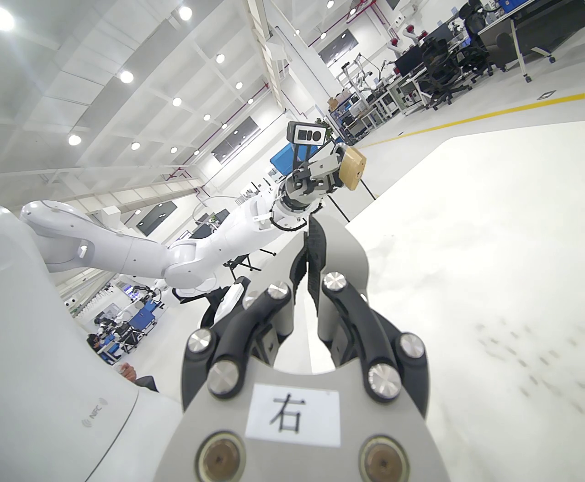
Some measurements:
Say which is more distant from the camera: pixel (454, 197) or the padlock seen at (351, 167). Reply in plain English. -> Pixel (454, 197) is farther.
Say which is more distant from the camera: pixel (76, 221) or pixel (255, 296). Reply in plain English. -> Pixel (76, 221) is farther.
Say which is more distant from the camera: pixel (249, 126) or pixel (449, 207). Reply in plain English. -> Pixel (249, 126) is farther.
how far apart the padlock seen at (351, 167) and pixel (454, 197)
In cm, please. Reply in plain English. -> About 26.5 cm, straight-line.
Report the point-to-point distance between pixel (260, 116) and pixel (229, 115). In cm, please. Reply in plain English. -> About 84.3 cm.
Pixel (260, 116) is less than 900 cm from camera, true? -> Yes
Give the depth of pixel (229, 115) relative to the camera. In cm, please. Reply in plain English. -> I'd say 569.9 cm.
